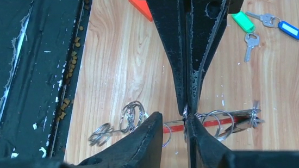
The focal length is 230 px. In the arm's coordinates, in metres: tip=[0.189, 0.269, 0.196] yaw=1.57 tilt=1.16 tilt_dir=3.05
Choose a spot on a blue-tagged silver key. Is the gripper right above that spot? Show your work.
Blue-tagged silver key: pixel (288, 29)
Where the gripper would land: (154, 139)
Gap right in the image ~ 0.219 m
Gap up in the image ~ 0.184 m
Image right, in the arm's axes = (cos(yaw), sin(yaw)) = (cos(1.57), sin(1.57)) = (0.001, 1.000)
Image up, in the arm's axes = (-sin(yaw), cos(yaw)) = (-1.000, 0.001)
Move = gap right * image right + gap up * image up = 0.219 * (0.001, 1.000) + 0.184 * (-1.000, 0.001) = (-0.184, 0.219) m
Target = tip + move = (0.189, 0.269) + (-0.184, 0.219) = (0.005, 0.488) m
Length of the move = sqrt((-0.184)**2 + 0.219**2) = 0.286 m
Lined up (within 0.02 m)? 0.286 >= 0.02, so no
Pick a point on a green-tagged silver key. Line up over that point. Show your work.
Green-tagged silver key: pixel (242, 21)
Where the gripper would land: (154, 139)
Gap right in the image ~ 0.138 m
Gap up in the image ~ 0.192 m
Image right, in the arm's axes = (cos(yaw), sin(yaw)) = (cos(1.57), sin(1.57)) = (0.001, 1.000)
Image up, in the arm's axes = (-sin(yaw), cos(yaw)) = (-1.000, 0.001)
Move = gap right * image right + gap up * image up = 0.138 * (0.001, 1.000) + 0.192 * (-1.000, 0.001) = (-0.192, 0.138) m
Target = tip + move = (0.189, 0.269) + (-0.192, 0.138) = (-0.003, 0.407) m
Length of the move = sqrt((-0.192)**2 + 0.138**2) = 0.236 m
Already lined up (within 0.02 m)? 0.236 >= 0.02, so no
